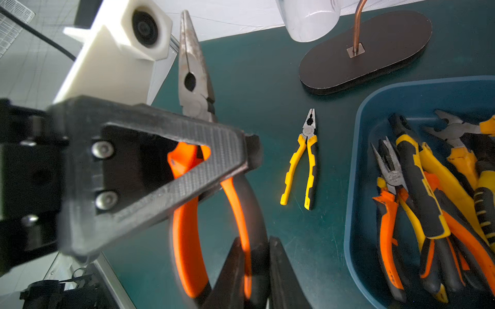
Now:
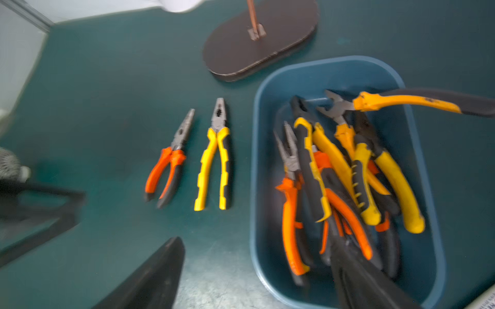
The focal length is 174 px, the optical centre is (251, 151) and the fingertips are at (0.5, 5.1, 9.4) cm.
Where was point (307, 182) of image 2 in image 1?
[418, 197]
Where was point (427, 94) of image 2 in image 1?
out of view
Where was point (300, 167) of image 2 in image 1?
[406, 182]
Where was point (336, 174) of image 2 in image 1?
[449, 199]
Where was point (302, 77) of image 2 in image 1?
[410, 96]
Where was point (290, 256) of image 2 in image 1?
[388, 267]
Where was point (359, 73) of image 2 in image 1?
[487, 95]
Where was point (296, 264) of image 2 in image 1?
[394, 276]
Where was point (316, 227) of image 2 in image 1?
[412, 251]
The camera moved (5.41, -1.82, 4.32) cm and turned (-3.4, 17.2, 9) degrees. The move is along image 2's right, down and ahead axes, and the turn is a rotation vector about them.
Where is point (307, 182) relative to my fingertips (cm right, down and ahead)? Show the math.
Same point in image 1: (418, 197)
Lens distortion: small
Corrected for the turn = (418, 197) rotated by (3.4, -17.2, -9) degrees = (341, 161)
Shift in x = 341 − 307 = 34 px
Pixels from centre = 341 − 251 = 90 px
Depth = (focal length × move right − pixels from centre × move ahead) / shift = (174 × 5.41 − 90 × 4.32) / 34 = (941.34 − 388.8) / 34 = 552.54 / 34 = 16.3 cm
Right of the camera ≈ 5.2 cm
Down from the camera ≈ 2.7 cm
Offset = (right, down, depth) − fingertips = (5.2, 2.7, 16.3) − (0.5, 5.1, 9.4) = (4.7, -2.4, 6.9) cm
Between the fingers? no
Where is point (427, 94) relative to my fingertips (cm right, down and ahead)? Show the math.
Same point in image 1: out of view, so can't triangulate
Depth ≈ 14.3 cm
Right of the camera ≈ 14.5 cm
Down from the camera ≈ -4.3 cm
Offset = (right, down, depth) − fingertips = (14.5, -4.3, 14.3) − (0.5, 5.1, 9.4) = (14.0, -9.4, 4.9) cm
Between the fingers? no
